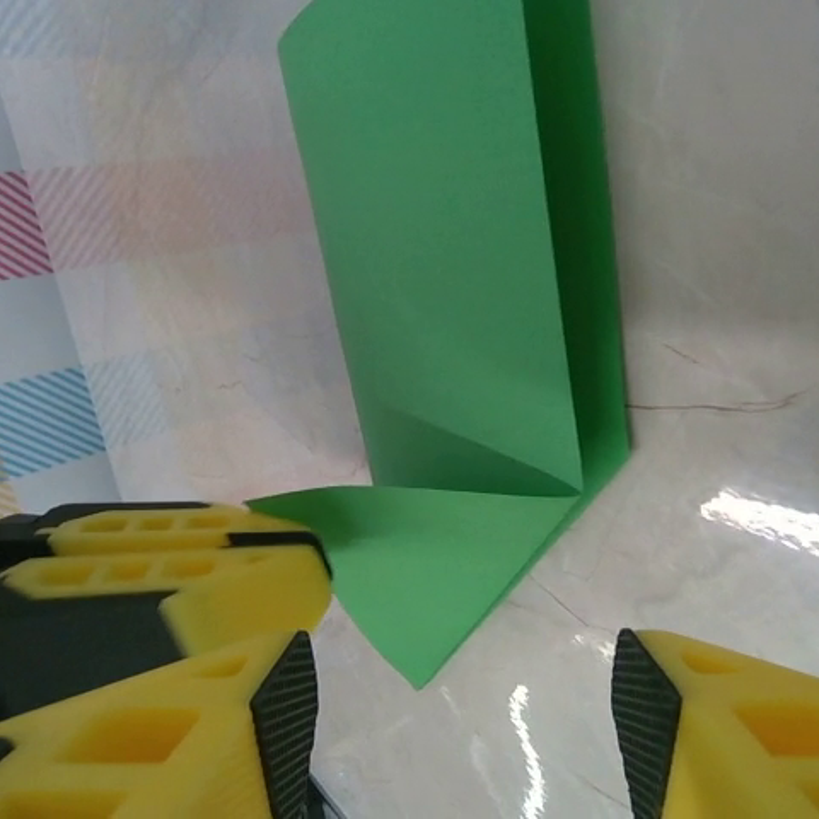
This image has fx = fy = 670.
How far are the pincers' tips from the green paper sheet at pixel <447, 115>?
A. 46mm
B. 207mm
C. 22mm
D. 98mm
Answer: D.
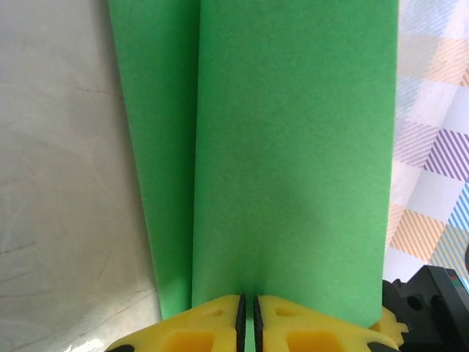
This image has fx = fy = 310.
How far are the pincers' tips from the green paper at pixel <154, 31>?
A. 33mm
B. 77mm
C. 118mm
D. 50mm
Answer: B.
